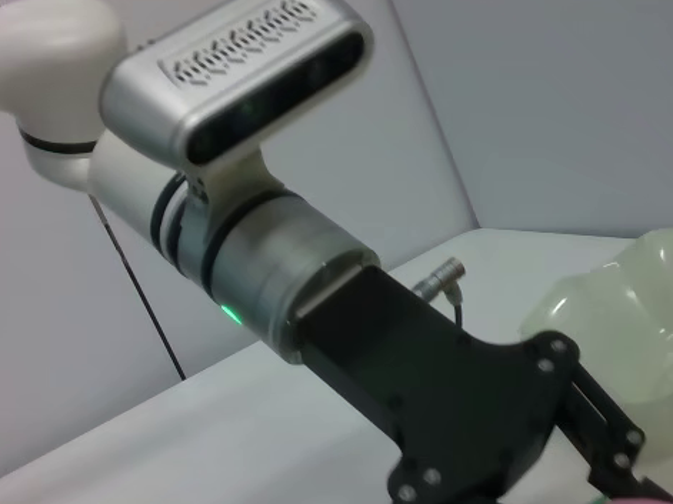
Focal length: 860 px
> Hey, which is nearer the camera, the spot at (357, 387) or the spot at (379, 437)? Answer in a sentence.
Looking at the spot at (357, 387) and the spot at (379, 437), what sits nearer the lens is the spot at (357, 387).
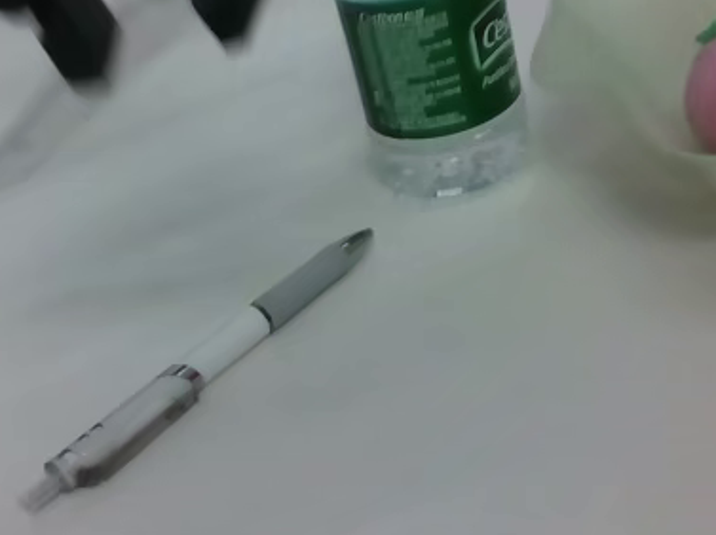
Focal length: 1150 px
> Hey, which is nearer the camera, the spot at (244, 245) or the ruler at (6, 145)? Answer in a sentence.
Looking at the spot at (244, 245) and the ruler at (6, 145), what sits nearer the lens is the spot at (244, 245).
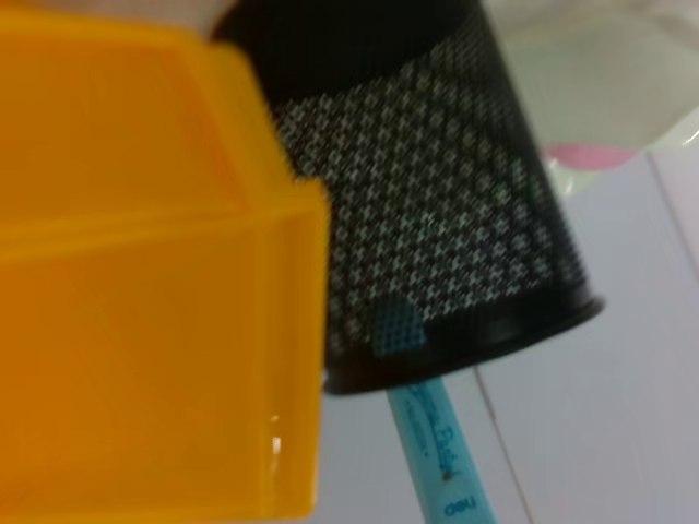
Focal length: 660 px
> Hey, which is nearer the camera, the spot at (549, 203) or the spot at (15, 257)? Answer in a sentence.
Looking at the spot at (549, 203) and the spot at (15, 257), what sits nearer the lens is the spot at (15, 257).
